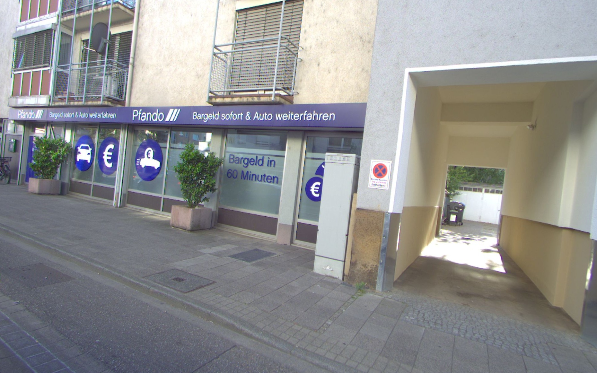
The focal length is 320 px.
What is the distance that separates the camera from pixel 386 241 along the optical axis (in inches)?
177

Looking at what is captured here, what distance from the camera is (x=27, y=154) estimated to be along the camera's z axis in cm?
1270

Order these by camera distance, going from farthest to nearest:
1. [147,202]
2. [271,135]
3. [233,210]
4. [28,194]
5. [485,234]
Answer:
[485,234], [28,194], [147,202], [271,135], [233,210]

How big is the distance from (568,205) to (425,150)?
2.69m

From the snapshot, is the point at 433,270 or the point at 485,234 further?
the point at 485,234

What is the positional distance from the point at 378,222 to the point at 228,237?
3.75 m

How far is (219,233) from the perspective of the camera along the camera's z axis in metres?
7.39

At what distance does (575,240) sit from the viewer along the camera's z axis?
4.82 m

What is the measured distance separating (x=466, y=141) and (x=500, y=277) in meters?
8.14

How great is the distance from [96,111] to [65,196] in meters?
3.52

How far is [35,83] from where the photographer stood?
11320mm

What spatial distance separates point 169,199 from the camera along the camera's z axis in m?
8.78

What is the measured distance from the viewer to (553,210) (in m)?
5.44

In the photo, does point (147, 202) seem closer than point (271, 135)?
No

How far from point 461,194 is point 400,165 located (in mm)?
25533

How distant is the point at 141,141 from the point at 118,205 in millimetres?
2029

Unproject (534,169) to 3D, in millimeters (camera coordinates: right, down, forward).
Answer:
(5507, -379, 7452)

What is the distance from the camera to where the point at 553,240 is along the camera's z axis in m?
5.49

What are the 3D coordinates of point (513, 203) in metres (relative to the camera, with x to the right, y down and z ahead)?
(6.83, 0.52, 10.13)

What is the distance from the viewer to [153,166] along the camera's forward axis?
9174 mm

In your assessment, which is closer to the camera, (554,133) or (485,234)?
(554,133)

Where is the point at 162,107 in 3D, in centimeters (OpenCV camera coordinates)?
(-364, -203, 850)

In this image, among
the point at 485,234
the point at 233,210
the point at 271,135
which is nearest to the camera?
the point at 233,210
